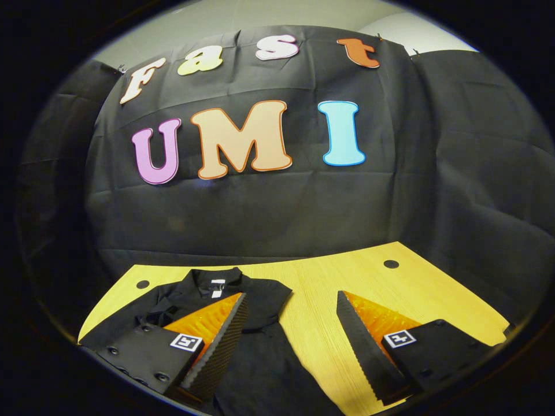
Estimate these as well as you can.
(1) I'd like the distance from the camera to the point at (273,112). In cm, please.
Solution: 62.8
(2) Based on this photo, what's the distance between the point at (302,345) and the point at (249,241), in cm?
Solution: 51.9
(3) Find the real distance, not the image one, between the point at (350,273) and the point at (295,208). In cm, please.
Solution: 32.8
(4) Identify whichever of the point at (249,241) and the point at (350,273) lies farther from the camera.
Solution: point at (249,241)
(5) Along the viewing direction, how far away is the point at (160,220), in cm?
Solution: 71.4
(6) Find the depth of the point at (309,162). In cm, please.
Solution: 66.7
